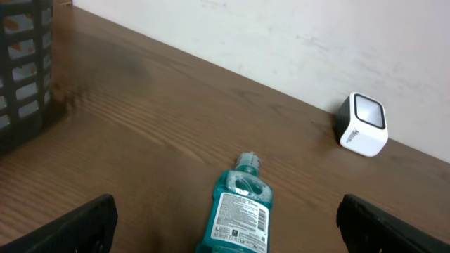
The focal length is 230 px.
For the TCP to reach the teal bottle, what translation is needed in the TCP frame, in centimetres? Roughly is fine.
=> Right by 1 cm, then down by 11 cm, then forward by 10 cm.
